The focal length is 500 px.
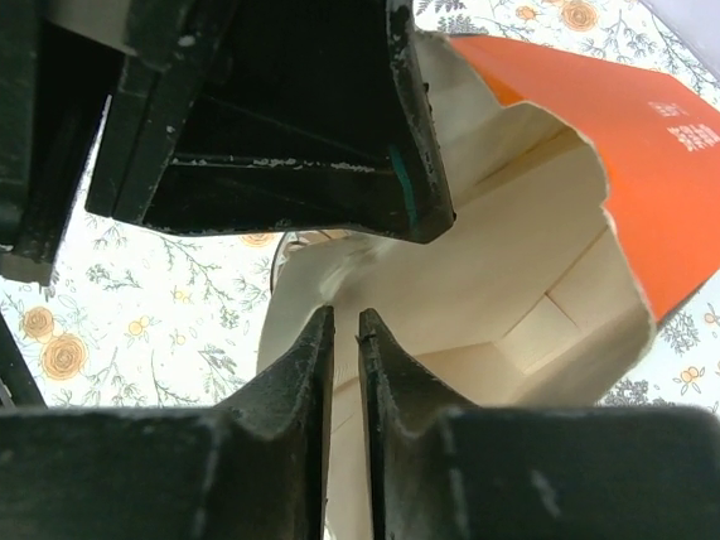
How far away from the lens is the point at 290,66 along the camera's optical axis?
0.08 metres

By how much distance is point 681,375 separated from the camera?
1.407 ft

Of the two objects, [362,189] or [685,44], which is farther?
[685,44]

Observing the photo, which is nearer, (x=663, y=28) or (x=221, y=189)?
(x=221, y=189)

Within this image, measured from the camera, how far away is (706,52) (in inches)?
19.81

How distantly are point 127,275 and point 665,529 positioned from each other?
1.549ft

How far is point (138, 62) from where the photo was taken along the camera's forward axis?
0.214ft

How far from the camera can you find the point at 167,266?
44.6cm

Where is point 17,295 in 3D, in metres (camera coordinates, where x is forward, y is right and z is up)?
(0.435, -0.308, -0.023)

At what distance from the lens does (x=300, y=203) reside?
0.388 feet

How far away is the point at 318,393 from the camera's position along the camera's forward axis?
3.83 inches

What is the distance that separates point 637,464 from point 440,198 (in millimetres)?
97

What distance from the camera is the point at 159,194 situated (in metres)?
0.10

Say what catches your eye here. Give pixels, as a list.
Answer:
- coffee filter (298, 292)

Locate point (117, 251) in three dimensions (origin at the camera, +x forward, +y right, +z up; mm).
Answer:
(448, -223, 17)

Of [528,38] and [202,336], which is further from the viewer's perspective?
[528,38]

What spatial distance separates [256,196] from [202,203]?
0.01 metres

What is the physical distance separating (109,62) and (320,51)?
42mm
